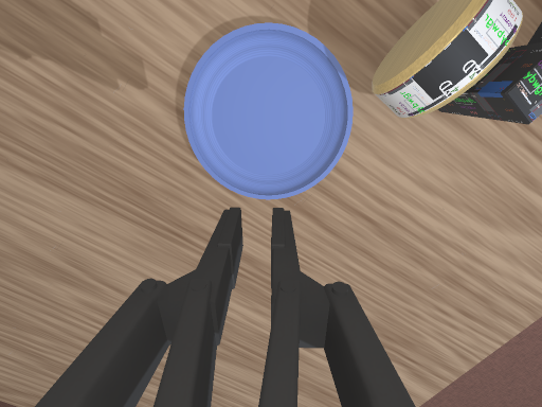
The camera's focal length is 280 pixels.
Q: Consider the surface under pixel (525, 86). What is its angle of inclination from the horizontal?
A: 1 deg
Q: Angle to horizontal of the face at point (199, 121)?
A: 25 deg
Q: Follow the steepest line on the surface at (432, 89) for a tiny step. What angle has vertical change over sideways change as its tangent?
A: 39 deg
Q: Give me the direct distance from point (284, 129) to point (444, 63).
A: 0.126 meters
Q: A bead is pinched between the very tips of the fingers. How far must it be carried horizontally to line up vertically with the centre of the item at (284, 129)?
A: 0.036 meters
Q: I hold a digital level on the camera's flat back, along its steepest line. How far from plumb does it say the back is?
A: 67 deg
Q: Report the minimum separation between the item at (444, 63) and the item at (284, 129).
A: 0.017 meters
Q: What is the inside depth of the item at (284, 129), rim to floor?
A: 0.009 meters
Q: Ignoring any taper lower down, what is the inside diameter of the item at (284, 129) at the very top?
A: 0.135 meters
